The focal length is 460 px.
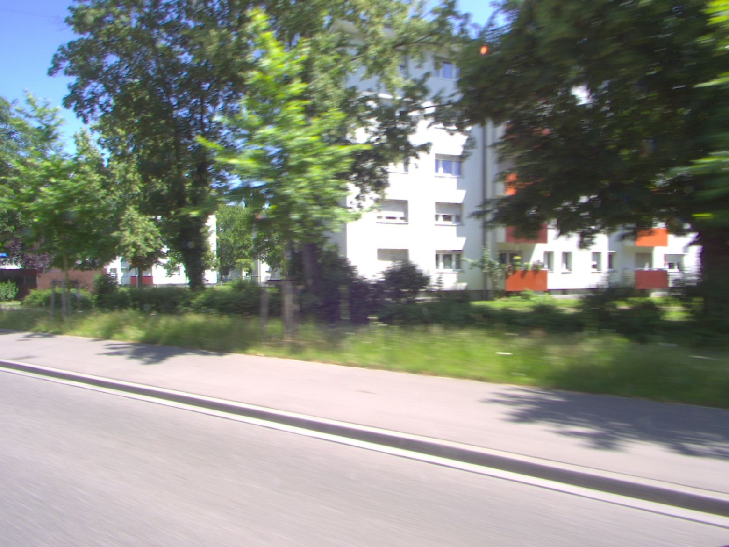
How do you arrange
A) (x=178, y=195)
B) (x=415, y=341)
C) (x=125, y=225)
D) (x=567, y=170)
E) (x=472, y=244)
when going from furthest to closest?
(x=472, y=244), (x=125, y=225), (x=178, y=195), (x=567, y=170), (x=415, y=341)

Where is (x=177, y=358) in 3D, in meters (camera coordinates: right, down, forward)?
(-3.38, 1.48, 8.24)

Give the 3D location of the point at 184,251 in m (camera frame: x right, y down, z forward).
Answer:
(-6.58, -0.79, 16.71)

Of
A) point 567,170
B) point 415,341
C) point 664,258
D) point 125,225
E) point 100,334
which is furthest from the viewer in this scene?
point 664,258

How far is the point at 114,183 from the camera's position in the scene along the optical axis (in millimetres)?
22921

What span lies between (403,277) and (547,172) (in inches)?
182

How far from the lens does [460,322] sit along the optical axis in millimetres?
11097

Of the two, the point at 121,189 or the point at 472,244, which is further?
the point at 472,244

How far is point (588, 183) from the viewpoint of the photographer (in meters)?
10.8

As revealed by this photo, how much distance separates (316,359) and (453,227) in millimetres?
20179

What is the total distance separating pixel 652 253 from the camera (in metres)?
31.6

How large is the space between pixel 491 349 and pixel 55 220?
13326 millimetres

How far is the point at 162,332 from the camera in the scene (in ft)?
33.1

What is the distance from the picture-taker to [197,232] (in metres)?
16.7

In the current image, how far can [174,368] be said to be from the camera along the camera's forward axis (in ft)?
24.3

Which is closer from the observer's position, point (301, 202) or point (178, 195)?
point (301, 202)

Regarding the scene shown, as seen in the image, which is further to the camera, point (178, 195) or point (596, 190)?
point (178, 195)

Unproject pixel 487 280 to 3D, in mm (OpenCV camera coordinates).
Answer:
(7276, 396, 27332)

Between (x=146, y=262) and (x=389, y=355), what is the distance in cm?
2160

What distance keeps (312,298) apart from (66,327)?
663 centimetres

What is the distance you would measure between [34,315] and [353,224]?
34.9 feet

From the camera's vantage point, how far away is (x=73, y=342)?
33.6ft

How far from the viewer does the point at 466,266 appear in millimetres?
26999
